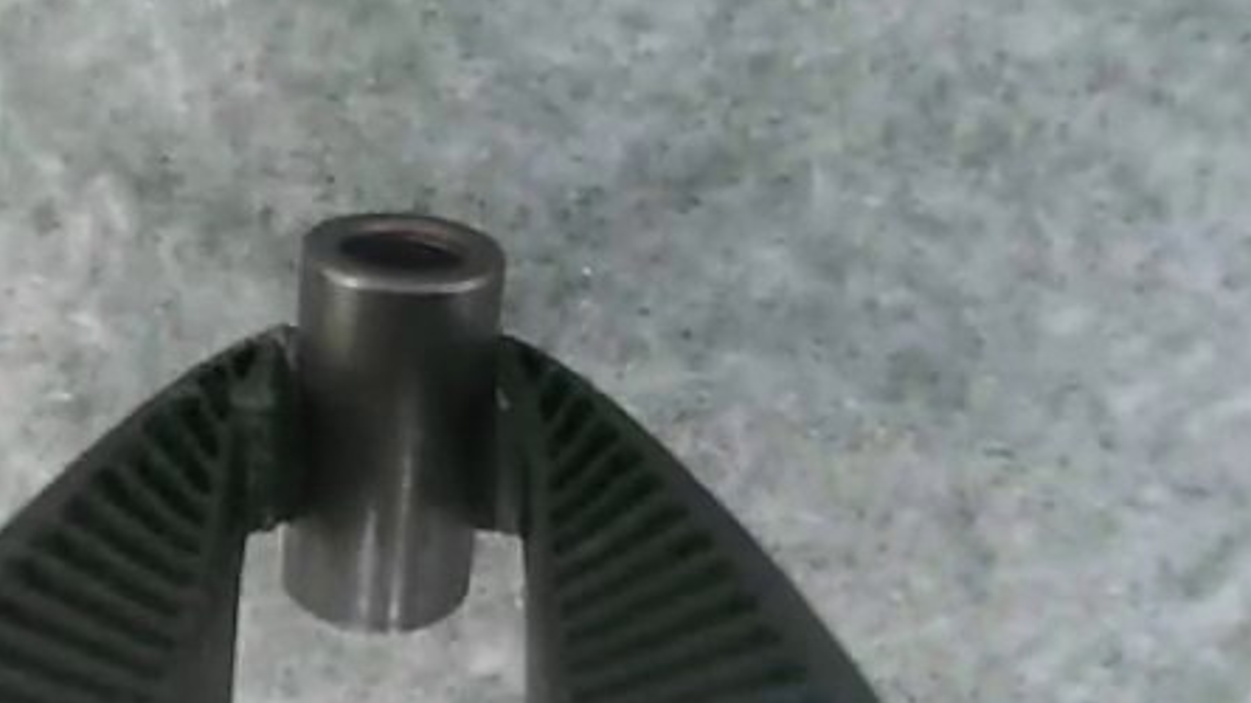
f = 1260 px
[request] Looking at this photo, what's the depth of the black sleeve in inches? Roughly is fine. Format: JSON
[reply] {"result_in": 4}
